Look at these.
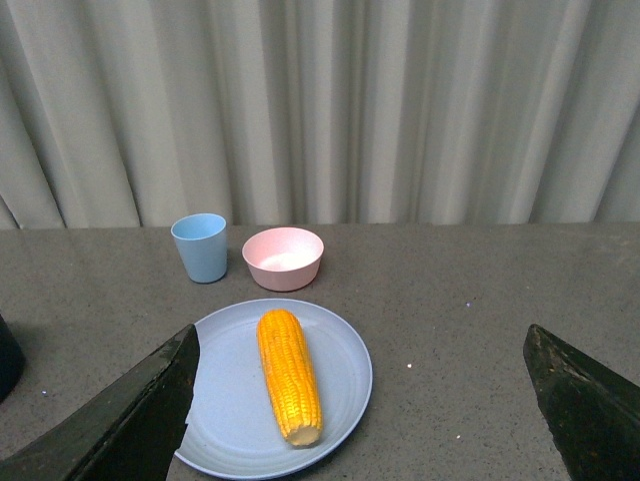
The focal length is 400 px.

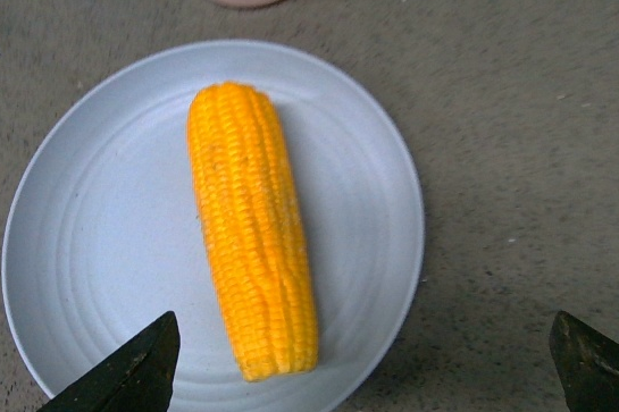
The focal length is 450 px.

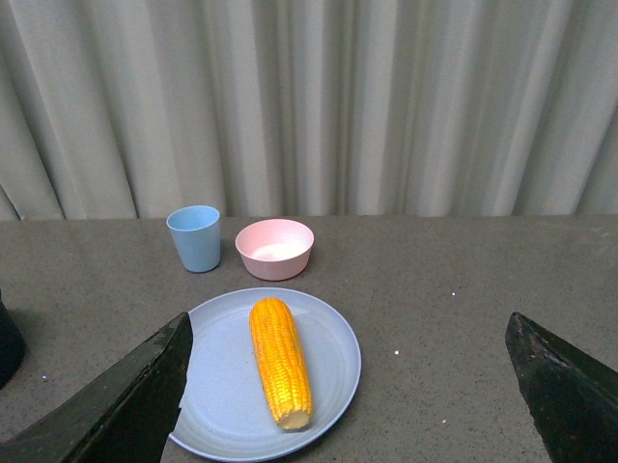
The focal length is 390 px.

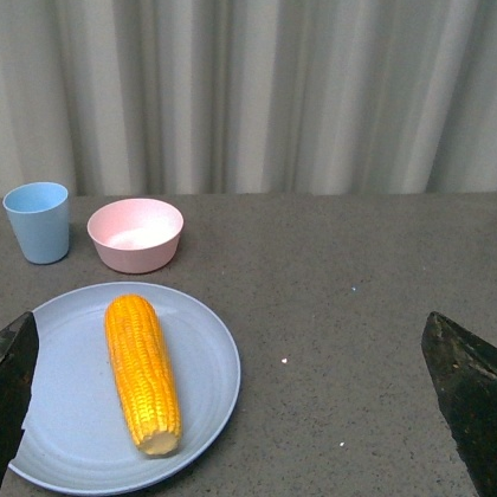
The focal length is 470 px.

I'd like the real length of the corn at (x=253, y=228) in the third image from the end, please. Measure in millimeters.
146 millimetres.
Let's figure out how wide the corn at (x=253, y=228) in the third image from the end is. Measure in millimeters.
47 millimetres.
